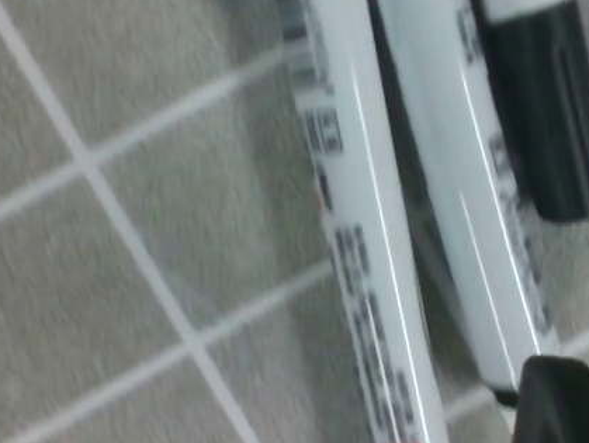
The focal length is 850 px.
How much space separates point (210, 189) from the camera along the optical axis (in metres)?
0.157

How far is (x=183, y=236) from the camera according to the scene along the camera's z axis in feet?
0.517

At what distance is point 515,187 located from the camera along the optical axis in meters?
0.158

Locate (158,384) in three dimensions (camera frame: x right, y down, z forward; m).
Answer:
(-0.026, 0.031, 0.162)

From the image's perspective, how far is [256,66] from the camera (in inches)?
6.08

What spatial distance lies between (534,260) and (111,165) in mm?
80

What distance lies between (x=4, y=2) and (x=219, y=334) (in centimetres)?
7.1

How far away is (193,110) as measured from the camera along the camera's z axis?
0.154m

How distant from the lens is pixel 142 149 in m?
0.154

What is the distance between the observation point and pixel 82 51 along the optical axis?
149mm

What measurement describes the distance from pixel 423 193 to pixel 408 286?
0.019 meters

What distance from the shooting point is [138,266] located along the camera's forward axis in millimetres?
157

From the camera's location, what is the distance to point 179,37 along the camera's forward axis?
151 millimetres

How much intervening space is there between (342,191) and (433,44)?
3.0 cm

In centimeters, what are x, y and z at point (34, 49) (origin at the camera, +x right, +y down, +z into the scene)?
(-4.5, -3.0, 14.7)

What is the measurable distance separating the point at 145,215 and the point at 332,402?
52 millimetres

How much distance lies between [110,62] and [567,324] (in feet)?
0.335

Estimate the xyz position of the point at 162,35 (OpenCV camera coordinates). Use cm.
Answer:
(-2.3, -3.3, 15.1)
